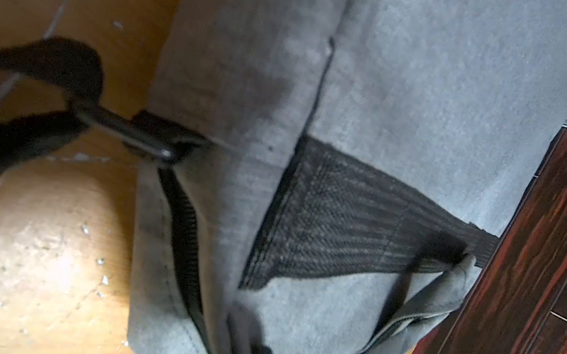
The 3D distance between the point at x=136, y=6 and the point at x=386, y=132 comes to 81 millimeters.
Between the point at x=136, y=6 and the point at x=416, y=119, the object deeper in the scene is the point at x=416, y=119.
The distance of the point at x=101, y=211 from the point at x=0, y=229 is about 29 millimeters.
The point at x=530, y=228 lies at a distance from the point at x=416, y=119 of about 763 millimeters.
